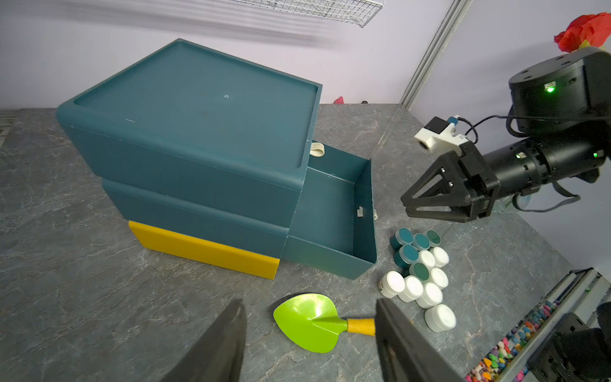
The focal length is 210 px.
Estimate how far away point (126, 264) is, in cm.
31.0
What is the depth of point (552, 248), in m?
0.57
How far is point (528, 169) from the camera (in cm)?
23.6
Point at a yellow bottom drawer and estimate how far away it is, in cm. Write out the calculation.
Pixel: (204, 249)
Edges: (133, 233), (276, 270)
Span in pixels = √((276 − 133)² + (270 − 233)²) = 148 px
Real span ≈ 19.4 cm
Depth = focal length × real span ÷ span in pixels = 210 × 19.4 ÷ 148 = 27.5 cm
